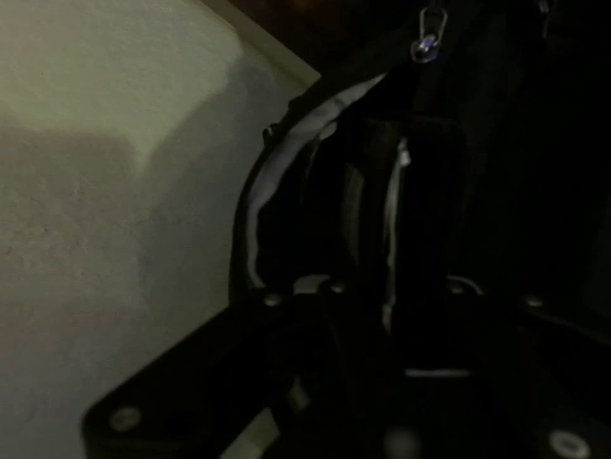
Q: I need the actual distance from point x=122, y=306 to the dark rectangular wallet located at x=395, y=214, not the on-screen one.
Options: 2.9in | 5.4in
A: 5.4in
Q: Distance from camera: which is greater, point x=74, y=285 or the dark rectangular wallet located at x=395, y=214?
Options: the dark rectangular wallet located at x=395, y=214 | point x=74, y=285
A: point x=74, y=285
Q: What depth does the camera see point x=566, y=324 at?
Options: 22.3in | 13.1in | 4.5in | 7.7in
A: 4.5in
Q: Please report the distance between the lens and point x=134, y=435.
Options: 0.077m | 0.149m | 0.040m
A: 0.077m
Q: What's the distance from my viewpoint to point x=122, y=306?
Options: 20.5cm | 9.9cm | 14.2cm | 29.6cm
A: 20.5cm
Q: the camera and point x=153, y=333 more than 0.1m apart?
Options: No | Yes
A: Yes
